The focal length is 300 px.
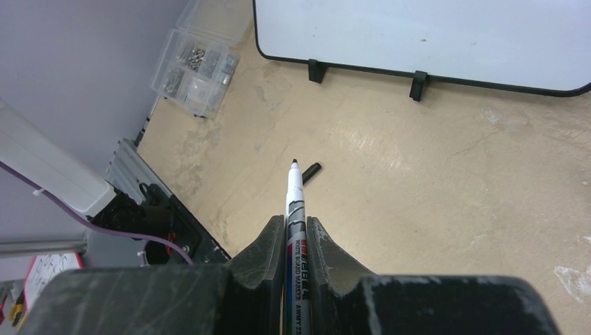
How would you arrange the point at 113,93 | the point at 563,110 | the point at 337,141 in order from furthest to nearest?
the point at 113,93, the point at 337,141, the point at 563,110

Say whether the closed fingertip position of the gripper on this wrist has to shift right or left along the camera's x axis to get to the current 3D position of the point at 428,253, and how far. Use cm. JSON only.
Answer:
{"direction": "right", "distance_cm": 14.5}

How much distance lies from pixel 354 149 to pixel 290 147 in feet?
0.343

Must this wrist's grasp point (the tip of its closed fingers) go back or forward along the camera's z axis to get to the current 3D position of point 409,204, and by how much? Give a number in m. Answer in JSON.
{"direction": "forward", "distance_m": 0.209}

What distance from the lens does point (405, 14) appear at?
32.5 centimetres

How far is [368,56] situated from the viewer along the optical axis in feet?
1.210

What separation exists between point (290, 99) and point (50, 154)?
0.340 m

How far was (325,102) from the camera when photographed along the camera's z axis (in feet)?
1.443

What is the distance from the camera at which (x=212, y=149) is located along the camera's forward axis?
1.846 ft

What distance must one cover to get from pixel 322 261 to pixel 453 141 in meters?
0.308

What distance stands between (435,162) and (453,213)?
6.0 centimetres

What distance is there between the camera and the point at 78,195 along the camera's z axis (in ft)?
1.417

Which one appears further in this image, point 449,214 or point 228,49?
point 228,49

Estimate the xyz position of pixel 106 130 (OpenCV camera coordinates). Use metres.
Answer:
(-0.457, -0.096, 0.706)

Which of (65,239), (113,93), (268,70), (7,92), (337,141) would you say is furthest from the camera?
(65,239)

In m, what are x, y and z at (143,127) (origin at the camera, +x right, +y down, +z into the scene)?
(-0.387, -0.109, 0.741)

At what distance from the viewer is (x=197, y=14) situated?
0.638m

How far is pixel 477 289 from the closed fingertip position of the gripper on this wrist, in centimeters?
11.7

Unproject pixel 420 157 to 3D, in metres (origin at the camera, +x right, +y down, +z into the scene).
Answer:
(0.141, -0.017, 0.357)

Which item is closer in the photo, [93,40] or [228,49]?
[228,49]

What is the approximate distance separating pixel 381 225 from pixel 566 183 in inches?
7.25

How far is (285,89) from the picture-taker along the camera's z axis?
48.5 cm

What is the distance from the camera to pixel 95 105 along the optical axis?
26.02 inches

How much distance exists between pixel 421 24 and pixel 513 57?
0.095 m

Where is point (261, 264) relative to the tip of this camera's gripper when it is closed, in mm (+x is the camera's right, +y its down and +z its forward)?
(-9, 0, -64)

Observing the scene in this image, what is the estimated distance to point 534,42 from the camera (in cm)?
26.6

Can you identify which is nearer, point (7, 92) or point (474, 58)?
point (474, 58)
